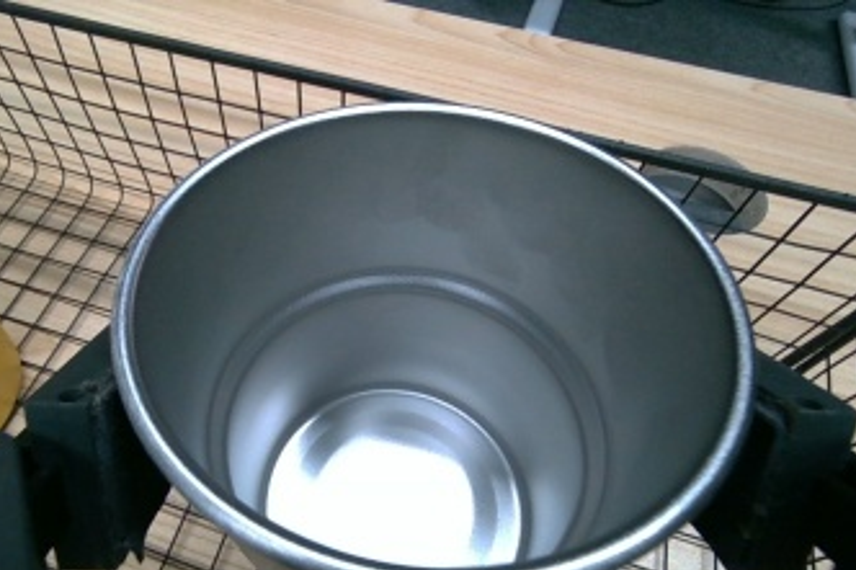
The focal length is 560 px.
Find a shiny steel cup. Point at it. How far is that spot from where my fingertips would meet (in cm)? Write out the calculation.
Where the fingertips would meet: pixel (401, 341), depth ≈ 11.2 cm
Shiny steel cup: pixel (326, 411), depth ≈ 12.0 cm
Forward = object depth - fingertip depth = 12.0 - 11.2 = 0.8 cm
Right of the fingertips ≈ -1.6 cm
Down from the fingertips ≈ 1.5 cm
Distance = √(forward² + right² + down²) = √(0.8² + (-1.6)² + 1.5²) = 2.3 cm
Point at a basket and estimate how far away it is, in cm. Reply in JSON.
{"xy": [11, 186], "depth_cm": 22.2}
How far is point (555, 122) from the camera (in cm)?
25.0
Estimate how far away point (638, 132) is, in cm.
24.7
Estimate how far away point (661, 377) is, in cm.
7.7
